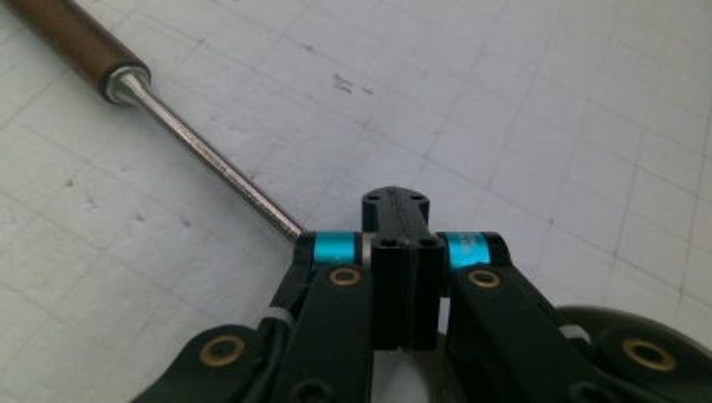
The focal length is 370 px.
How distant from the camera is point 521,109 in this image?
142 mm

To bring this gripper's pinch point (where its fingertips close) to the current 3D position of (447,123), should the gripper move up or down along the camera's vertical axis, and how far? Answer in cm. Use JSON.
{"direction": "up", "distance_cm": 3.7}

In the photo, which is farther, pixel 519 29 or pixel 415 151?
pixel 519 29

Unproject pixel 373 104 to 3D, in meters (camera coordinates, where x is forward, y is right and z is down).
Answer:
(0.136, 0.006, -0.036)

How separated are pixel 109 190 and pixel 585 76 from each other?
185 millimetres

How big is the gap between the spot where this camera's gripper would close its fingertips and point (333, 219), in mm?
18

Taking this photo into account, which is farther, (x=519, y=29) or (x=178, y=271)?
(x=519, y=29)

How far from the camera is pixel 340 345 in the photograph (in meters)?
0.055

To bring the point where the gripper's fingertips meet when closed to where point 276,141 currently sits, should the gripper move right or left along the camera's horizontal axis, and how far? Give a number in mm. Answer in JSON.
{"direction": "left", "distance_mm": 37}

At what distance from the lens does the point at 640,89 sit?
0.499ft

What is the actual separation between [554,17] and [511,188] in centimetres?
9.2

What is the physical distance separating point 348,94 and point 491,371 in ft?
0.351

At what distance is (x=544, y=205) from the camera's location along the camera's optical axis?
0.128 m

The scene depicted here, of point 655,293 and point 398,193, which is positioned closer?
point 398,193

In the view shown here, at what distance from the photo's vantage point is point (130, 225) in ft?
0.368

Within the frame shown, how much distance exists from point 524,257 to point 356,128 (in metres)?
0.073

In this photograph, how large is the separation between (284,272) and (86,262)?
58 millimetres

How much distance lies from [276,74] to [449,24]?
0.077 metres

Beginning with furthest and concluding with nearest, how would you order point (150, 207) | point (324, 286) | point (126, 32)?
point (126, 32)
point (150, 207)
point (324, 286)

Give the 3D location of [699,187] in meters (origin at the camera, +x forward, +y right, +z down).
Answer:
(0.137, 0.130, -0.005)

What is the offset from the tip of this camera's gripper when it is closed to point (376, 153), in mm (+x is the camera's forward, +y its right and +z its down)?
(16, -2, -24)

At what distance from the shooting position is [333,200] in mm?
121

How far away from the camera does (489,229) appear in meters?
0.123

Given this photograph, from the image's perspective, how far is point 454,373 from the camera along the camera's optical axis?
7.4 centimetres

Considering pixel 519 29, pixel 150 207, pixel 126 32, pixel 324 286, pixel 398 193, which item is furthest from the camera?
pixel 519 29

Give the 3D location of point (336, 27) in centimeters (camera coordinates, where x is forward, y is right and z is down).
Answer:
(14.8, -0.8, -7.1)

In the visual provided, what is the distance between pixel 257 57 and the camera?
0.139 metres
